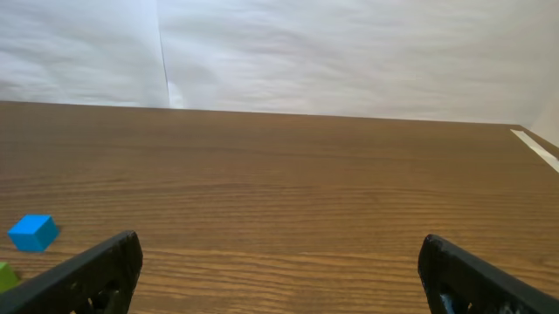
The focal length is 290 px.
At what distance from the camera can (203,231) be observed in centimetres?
33.5

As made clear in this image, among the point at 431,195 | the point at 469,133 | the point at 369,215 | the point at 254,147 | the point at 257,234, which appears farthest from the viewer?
the point at 469,133

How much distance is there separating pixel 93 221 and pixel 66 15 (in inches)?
17.03

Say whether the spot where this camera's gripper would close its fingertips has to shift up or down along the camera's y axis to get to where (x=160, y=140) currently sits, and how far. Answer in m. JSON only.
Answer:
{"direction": "up", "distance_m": 0.065}

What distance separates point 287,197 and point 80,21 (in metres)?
0.519

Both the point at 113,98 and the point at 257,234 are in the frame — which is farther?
the point at 113,98

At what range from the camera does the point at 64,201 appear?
36.5 centimetres

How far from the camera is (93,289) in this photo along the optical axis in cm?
7.4

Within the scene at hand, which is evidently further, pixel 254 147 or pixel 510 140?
pixel 510 140

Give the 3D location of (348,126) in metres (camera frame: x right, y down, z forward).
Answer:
(0.149, -0.070, 0.605)

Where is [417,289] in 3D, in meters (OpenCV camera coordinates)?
(0.139, 0.129, 0.284)

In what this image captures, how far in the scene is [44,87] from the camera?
608 mm

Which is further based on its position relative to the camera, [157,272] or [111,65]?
[111,65]

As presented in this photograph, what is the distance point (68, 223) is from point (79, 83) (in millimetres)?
398

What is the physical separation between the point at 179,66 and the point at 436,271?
60.0 cm

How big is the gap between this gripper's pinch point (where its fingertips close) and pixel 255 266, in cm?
21.5

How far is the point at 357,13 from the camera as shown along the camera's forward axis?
53.4 centimetres

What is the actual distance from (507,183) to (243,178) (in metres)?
0.422

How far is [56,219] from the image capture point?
0.339m

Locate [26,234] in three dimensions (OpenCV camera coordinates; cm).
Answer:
(-25.5, 7.5, 28.8)

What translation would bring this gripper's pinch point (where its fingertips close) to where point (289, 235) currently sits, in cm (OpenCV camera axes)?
(1.3, 5.8, 23.8)

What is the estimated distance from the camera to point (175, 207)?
369mm

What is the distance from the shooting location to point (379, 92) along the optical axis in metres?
0.617

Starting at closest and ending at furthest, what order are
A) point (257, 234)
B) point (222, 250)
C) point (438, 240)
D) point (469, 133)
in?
point (438, 240)
point (222, 250)
point (257, 234)
point (469, 133)

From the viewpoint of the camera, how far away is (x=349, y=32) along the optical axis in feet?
1.809

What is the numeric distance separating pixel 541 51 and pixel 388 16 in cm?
33.2

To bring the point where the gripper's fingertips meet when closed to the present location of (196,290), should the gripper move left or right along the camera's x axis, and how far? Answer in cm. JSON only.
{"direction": "left", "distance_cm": 7.8}
